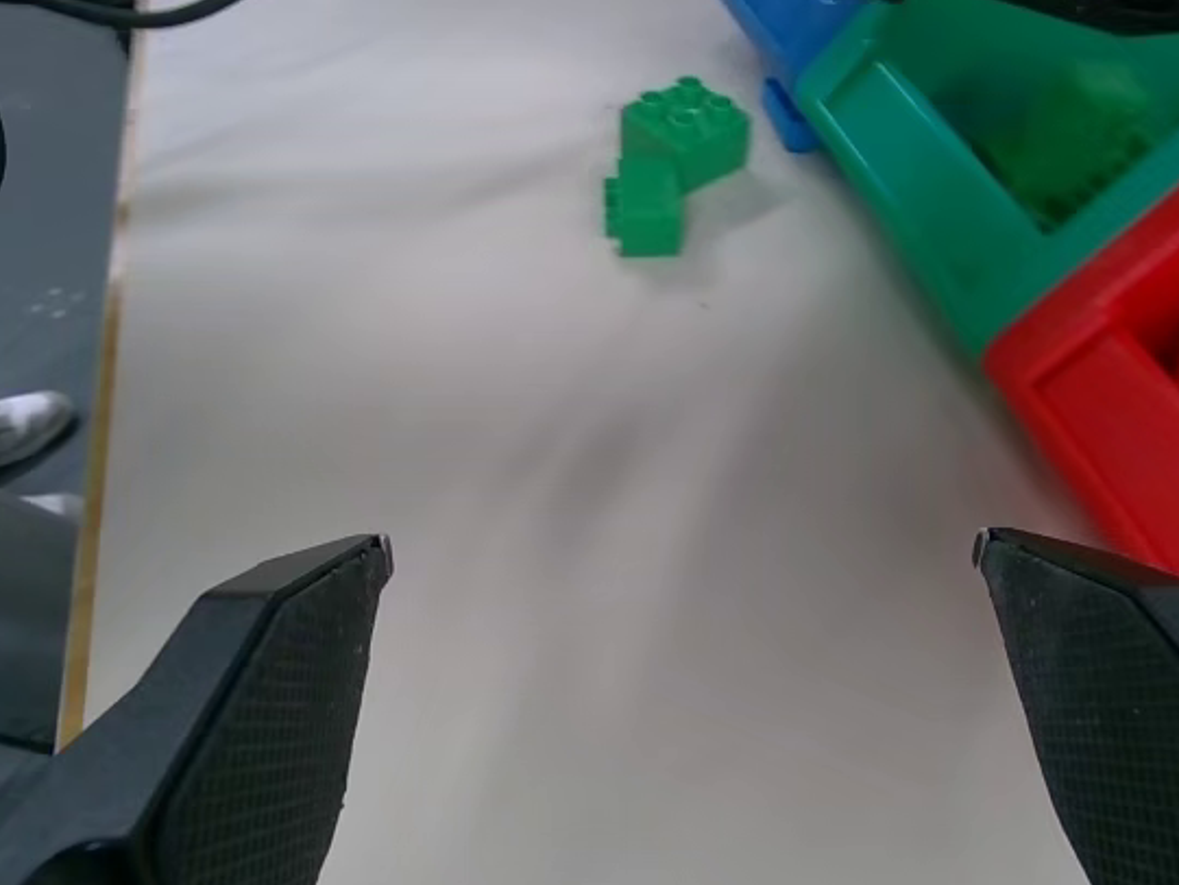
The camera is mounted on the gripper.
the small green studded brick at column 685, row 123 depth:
285 millimeters
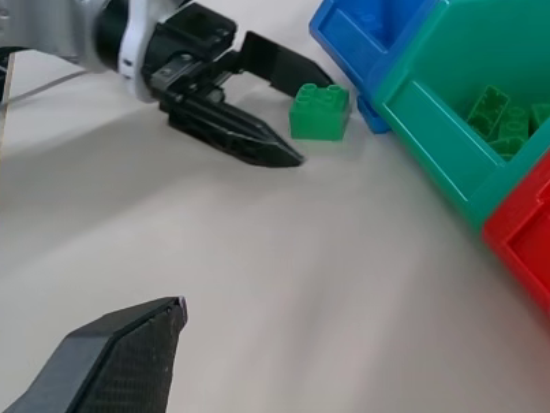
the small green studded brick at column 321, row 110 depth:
326 millimeters
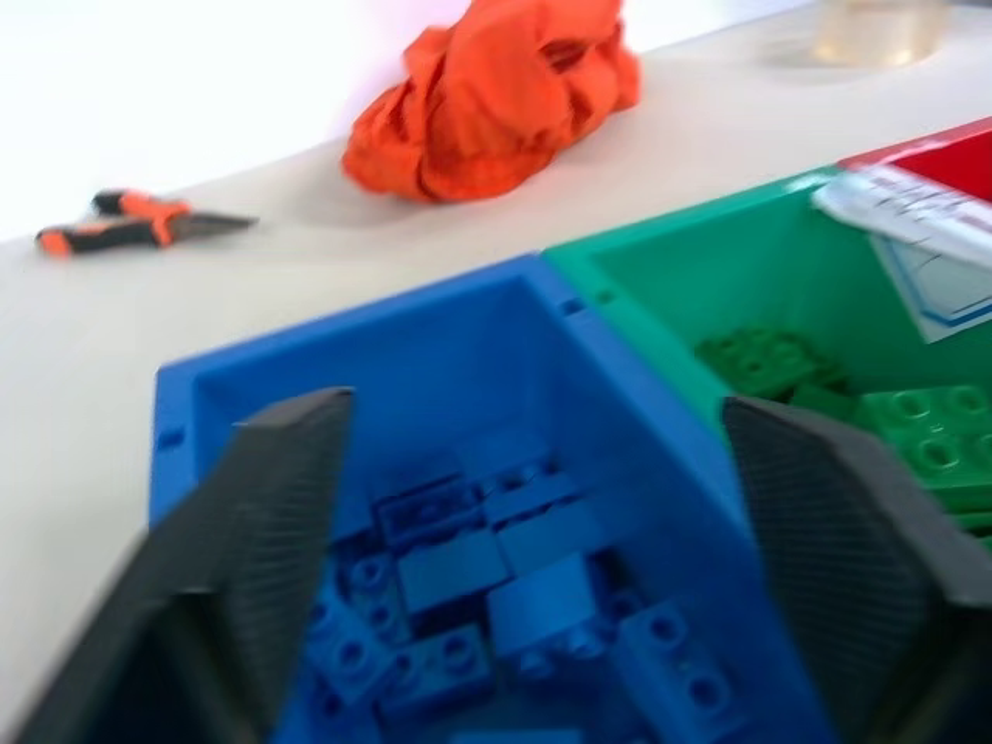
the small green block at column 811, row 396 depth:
216 millimeters
